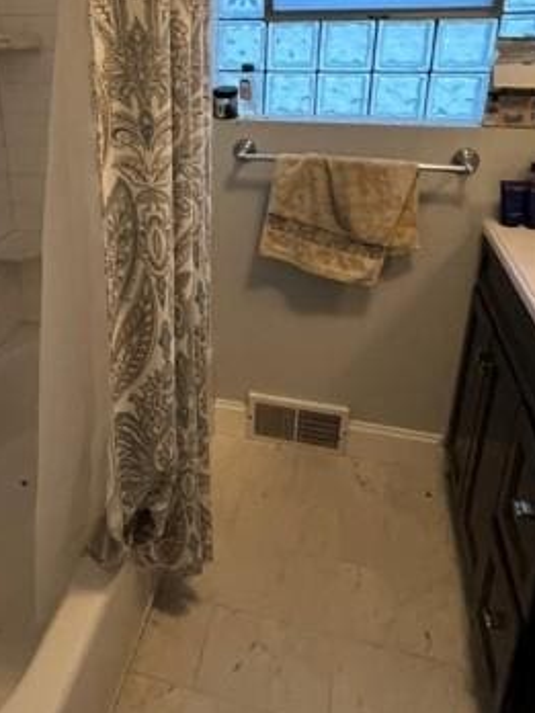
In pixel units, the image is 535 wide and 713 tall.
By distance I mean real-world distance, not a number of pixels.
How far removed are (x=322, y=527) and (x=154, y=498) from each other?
81 cm

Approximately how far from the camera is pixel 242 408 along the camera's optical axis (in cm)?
231

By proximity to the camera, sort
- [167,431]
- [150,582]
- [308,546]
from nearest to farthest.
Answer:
[167,431], [150,582], [308,546]

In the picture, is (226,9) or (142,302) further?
(226,9)

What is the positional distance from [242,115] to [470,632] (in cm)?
150

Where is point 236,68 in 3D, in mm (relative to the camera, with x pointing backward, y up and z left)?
(-1814, 901, 96)

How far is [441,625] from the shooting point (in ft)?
5.95

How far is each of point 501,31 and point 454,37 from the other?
11 centimetres

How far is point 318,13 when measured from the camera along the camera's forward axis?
67.4 inches

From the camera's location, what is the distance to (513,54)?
64.7 inches

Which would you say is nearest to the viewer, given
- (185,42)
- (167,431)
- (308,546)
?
(185,42)

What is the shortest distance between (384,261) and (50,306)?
46.2 inches

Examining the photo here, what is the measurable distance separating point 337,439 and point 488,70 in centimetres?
125

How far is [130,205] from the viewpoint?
1004 millimetres

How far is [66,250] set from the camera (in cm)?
100

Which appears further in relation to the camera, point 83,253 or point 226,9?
point 226,9

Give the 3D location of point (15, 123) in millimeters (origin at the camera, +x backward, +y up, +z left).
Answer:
(-1821, 763, 824)

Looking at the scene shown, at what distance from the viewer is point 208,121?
1.24 m

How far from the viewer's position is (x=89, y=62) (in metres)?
0.89

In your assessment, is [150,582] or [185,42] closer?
[185,42]

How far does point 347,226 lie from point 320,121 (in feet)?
1.04

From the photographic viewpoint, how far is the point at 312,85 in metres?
1.84

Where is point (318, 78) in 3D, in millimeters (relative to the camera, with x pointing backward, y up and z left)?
(-1826, 855, -151)
